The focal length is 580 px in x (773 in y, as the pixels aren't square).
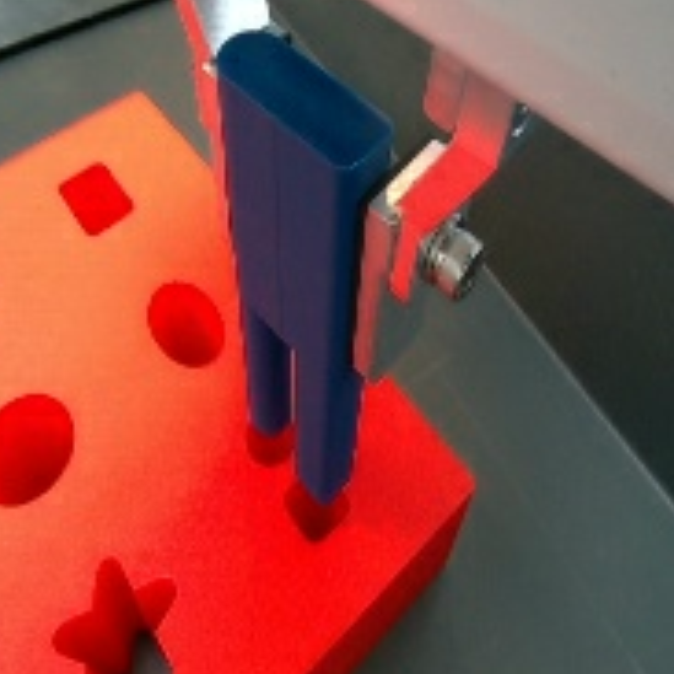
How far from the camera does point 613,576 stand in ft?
0.779

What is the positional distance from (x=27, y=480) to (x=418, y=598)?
0.525ft

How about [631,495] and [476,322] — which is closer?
[631,495]

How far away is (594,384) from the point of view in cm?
27.9

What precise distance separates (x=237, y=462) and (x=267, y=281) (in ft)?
0.236

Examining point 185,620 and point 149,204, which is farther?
point 149,204

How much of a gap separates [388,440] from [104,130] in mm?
187

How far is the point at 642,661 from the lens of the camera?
0.221 m

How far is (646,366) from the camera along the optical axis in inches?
10.16

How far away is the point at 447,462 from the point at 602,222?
0.123 metres

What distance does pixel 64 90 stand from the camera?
383mm

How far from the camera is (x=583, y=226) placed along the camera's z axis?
0.273 m

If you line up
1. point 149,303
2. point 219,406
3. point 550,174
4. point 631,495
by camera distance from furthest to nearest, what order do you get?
point 550,174, point 631,495, point 149,303, point 219,406

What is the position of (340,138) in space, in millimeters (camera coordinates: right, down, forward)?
(0, -28, 109)

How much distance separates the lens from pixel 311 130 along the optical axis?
0.110 m

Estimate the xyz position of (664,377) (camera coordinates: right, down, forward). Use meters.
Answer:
(0.138, 0.013, 0.253)

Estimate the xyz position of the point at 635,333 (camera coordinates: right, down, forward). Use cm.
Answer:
(12.9, -0.1, 26.0)

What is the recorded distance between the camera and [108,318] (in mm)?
223

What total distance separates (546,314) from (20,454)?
244 mm

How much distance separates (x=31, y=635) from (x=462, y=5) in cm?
16.9

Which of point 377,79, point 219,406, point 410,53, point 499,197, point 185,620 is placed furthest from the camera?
point 377,79

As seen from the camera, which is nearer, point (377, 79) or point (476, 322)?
point (476, 322)

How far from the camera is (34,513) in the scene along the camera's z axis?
181mm
